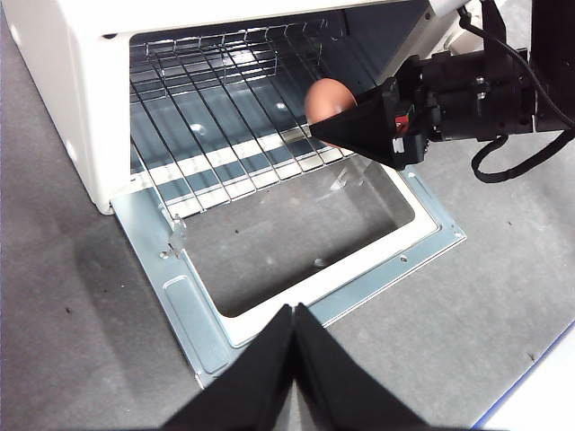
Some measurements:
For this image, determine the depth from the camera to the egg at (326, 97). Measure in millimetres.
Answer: 352 millimetres
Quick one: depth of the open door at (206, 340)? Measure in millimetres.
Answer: 308 millimetres
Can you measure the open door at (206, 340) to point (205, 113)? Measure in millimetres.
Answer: 222 millimetres
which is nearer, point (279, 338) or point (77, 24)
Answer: point (279, 338)
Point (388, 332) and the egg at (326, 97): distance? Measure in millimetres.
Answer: 223 millimetres
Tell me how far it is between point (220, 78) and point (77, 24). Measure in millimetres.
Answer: 261 millimetres
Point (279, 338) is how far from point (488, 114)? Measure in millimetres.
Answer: 253 millimetres
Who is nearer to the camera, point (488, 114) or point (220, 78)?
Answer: point (488, 114)
